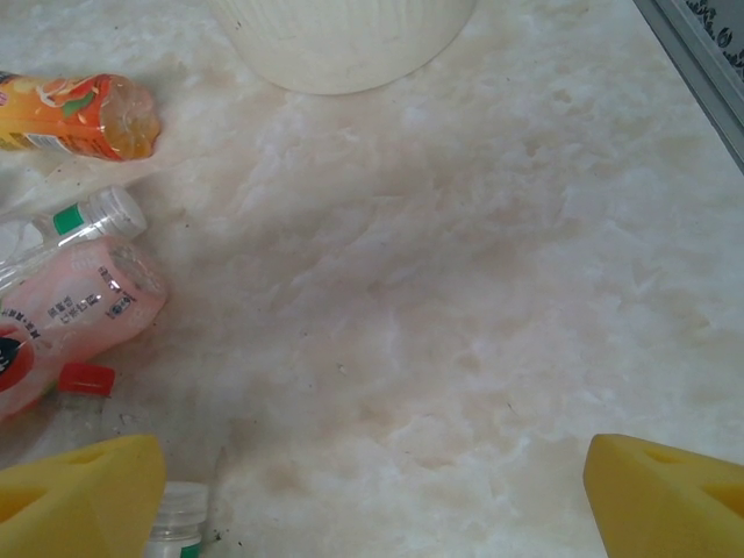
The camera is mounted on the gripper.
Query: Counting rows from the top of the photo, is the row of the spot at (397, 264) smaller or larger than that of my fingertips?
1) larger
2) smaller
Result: 2) smaller
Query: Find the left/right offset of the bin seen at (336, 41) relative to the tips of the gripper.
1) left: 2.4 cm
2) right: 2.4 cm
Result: 1) left: 2.4 cm
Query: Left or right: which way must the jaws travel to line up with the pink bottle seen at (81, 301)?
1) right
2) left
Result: 2) left
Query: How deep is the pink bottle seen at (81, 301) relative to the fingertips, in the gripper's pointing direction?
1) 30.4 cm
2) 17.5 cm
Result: 2) 17.5 cm
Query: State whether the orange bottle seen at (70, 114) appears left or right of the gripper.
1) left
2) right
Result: 1) left
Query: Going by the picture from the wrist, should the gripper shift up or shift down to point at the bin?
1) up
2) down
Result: 1) up
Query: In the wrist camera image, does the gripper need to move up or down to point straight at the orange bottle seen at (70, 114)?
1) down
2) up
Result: 2) up
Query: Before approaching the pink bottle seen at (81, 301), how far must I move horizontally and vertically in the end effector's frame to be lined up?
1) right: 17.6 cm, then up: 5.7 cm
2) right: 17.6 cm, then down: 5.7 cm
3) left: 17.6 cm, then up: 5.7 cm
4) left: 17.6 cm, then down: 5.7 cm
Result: 4) left: 17.6 cm, then down: 5.7 cm
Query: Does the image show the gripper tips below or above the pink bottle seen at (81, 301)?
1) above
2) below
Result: 2) below
